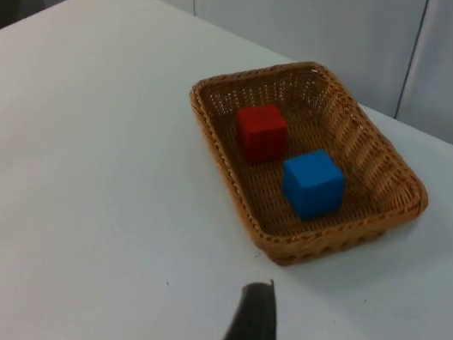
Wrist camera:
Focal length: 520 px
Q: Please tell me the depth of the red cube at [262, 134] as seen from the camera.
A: Roughly 61.7 cm
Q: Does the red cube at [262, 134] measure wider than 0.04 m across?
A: Yes
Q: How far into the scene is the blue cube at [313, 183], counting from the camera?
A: Roughly 55.3 cm
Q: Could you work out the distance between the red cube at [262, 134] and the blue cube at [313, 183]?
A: Roughly 10.1 cm
